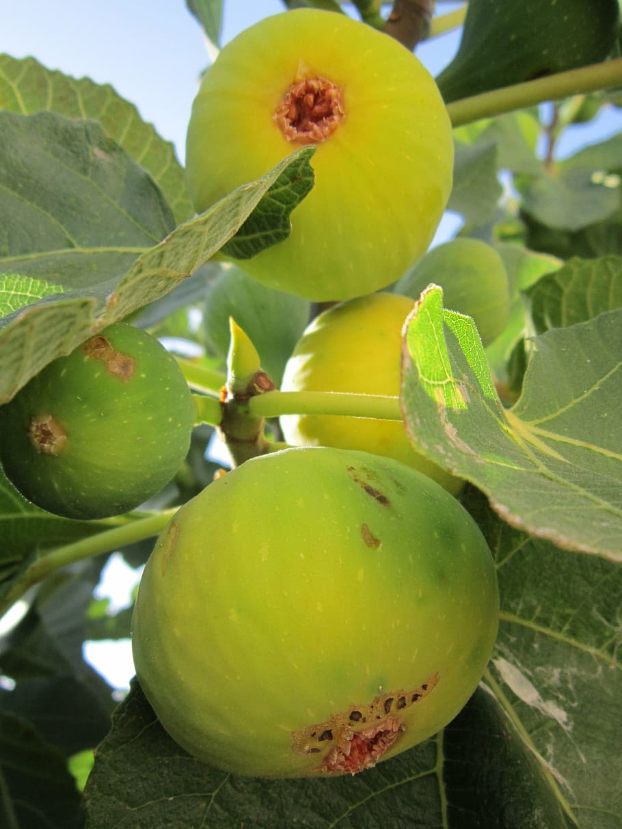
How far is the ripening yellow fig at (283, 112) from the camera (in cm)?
12.8
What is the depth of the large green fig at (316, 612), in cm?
9.7
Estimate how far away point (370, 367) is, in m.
0.147
